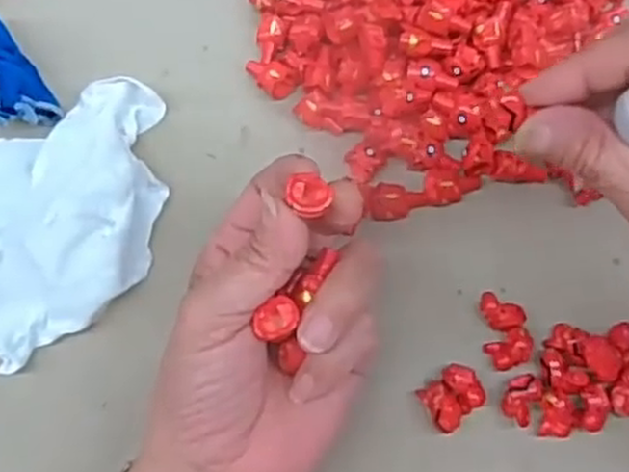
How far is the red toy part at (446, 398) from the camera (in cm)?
32.6
